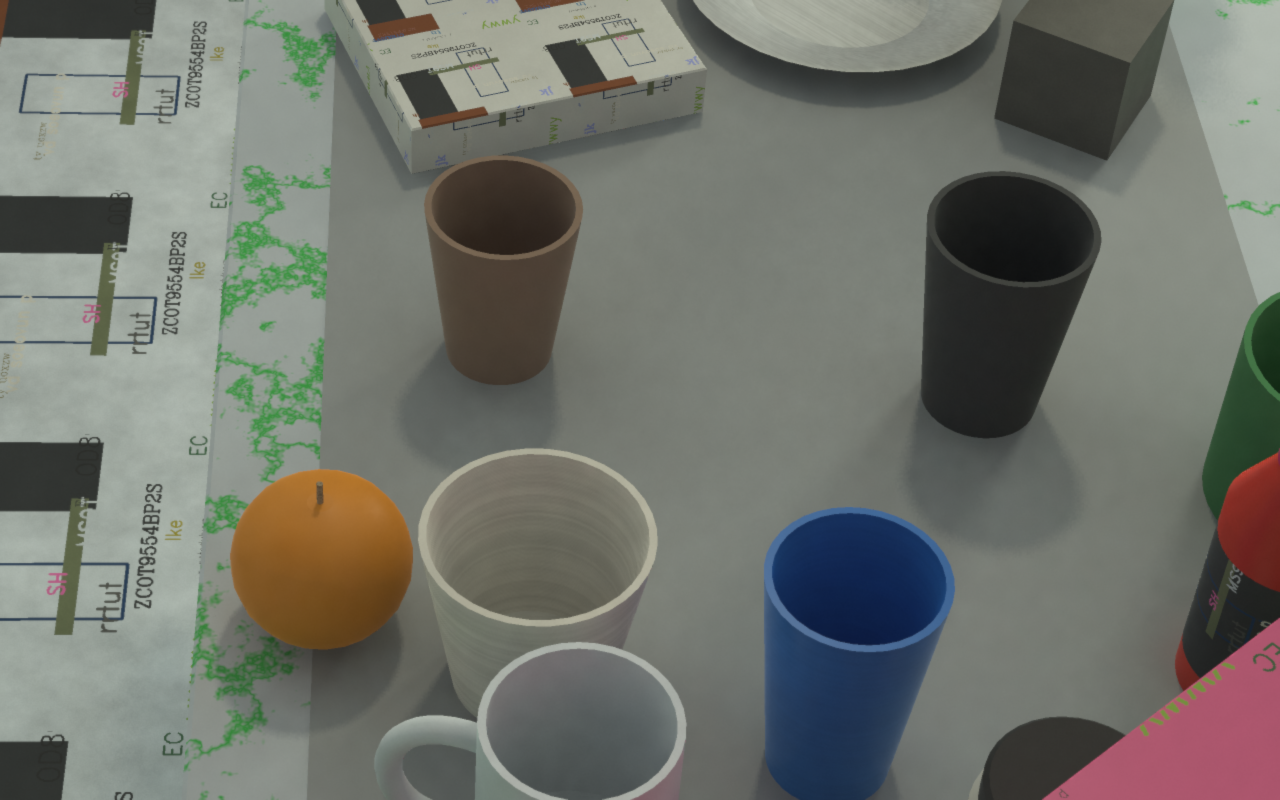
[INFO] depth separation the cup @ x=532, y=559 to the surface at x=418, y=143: 192 millimetres.
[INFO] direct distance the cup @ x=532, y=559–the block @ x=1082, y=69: 397 millimetres.
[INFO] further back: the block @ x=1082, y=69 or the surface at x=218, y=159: The surface at x=218, y=159.
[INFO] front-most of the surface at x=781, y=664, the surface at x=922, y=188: The surface at x=781, y=664.
